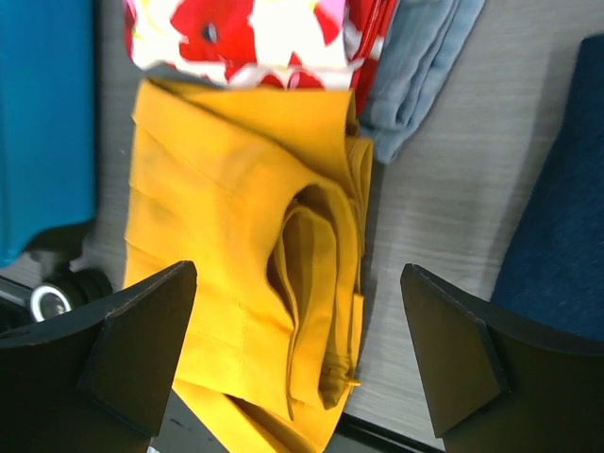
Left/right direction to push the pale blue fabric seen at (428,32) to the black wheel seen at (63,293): left.
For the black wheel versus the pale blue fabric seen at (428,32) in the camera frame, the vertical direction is down.
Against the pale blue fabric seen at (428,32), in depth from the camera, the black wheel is farther.
